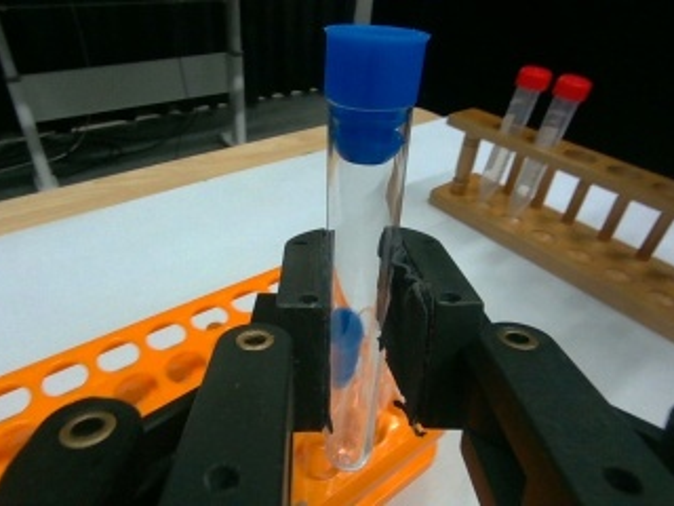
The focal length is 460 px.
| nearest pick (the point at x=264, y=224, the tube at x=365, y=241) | the tube at x=365, y=241 |
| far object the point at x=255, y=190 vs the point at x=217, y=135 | the point at x=217, y=135 |
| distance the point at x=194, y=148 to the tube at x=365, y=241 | 1950mm |
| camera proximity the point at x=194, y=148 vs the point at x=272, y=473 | the point at x=272, y=473 |
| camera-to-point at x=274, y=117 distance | 2240mm |
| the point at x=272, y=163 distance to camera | 475mm |
